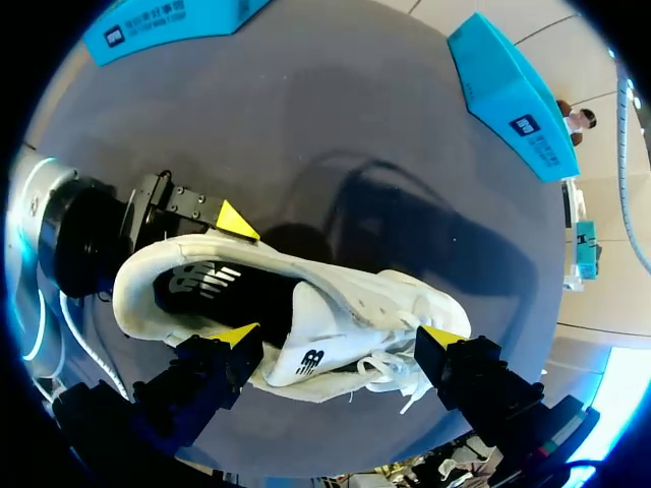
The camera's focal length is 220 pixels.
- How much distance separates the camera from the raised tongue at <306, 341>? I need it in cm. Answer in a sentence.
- Along the camera's viewing axis, the raised tongue at <306, 341> is 8.2 cm out.
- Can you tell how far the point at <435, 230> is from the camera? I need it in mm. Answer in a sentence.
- The point at <435, 230> has a depth from the camera of 236 mm.
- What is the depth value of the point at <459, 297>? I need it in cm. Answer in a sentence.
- The camera is separated from the point at <459, 297> by 24.9 cm.
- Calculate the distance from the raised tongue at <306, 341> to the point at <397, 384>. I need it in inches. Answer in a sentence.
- The segment joining the raised tongue at <306, 341> and the point at <397, 384> has a length of 3.4 in.
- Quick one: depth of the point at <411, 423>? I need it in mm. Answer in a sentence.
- The estimated depth of the point at <411, 423> from the camera is 232 mm.
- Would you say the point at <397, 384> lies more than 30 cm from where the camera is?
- No
